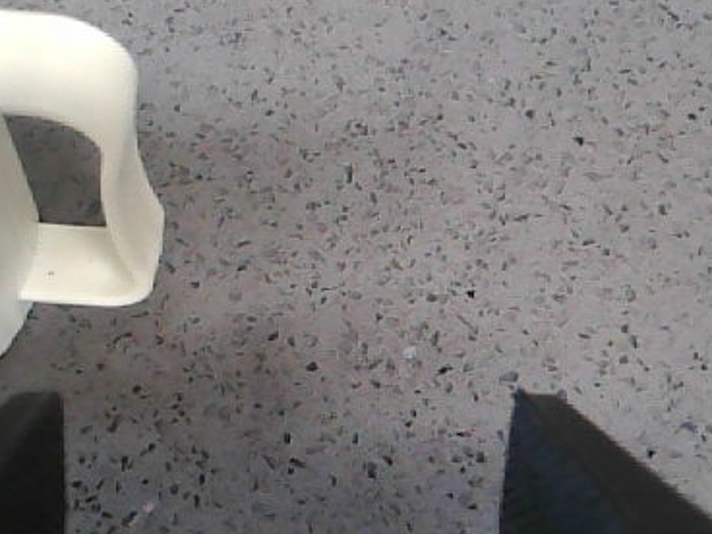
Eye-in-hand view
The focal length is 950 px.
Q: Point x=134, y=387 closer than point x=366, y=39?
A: yes
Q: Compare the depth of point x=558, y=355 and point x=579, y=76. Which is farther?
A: point x=579, y=76
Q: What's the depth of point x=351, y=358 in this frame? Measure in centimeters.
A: 21.2 cm
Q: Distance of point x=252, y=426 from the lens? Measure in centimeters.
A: 20.3 cm
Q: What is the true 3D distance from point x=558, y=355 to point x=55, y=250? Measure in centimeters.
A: 11.3 cm
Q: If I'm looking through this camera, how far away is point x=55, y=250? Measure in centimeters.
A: 19.9 cm
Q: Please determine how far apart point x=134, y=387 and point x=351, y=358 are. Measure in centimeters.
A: 4.8 cm
